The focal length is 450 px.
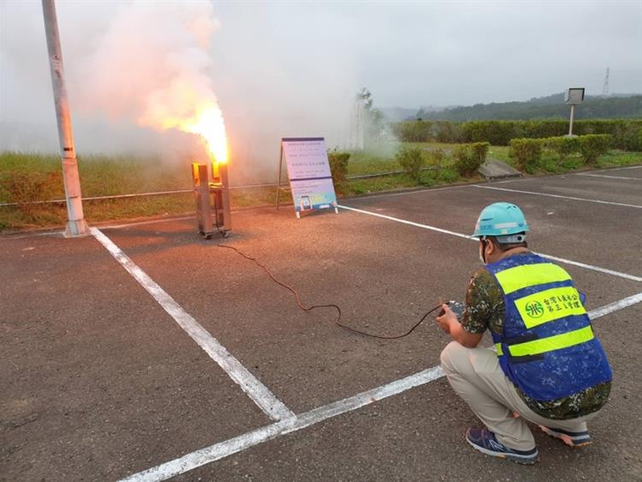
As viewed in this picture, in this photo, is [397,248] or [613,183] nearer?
[397,248]

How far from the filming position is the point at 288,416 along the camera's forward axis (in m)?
2.88

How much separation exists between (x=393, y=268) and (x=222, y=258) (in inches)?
88.6

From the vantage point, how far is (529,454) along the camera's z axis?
2.50 meters

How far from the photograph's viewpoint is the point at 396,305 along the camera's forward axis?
4.58m

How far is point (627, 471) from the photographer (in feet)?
8.03

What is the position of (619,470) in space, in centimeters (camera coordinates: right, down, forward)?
(161, 124, 245)

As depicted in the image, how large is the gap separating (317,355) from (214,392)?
34.3 inches

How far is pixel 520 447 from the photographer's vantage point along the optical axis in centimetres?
250

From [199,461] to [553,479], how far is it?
1.89 metres

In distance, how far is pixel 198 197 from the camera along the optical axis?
269 inches

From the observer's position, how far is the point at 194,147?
13301 millimetres

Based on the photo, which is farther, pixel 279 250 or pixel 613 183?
pixel 613 183

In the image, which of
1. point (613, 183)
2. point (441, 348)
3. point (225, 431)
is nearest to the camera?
point (225, 431)

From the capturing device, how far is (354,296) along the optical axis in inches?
190

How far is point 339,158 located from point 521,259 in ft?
26.5

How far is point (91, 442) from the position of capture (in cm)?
266

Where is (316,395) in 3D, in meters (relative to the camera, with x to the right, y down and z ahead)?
(-0.03, 1.06, 3.10)

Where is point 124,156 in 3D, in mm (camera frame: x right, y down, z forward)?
(-5594, -2406, 12940)

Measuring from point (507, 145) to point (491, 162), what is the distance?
1060cm

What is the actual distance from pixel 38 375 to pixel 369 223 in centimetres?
574

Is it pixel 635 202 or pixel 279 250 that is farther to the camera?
pixel 635 202

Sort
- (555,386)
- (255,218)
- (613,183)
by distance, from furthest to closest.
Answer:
(613,183), (255,218), (555,386)
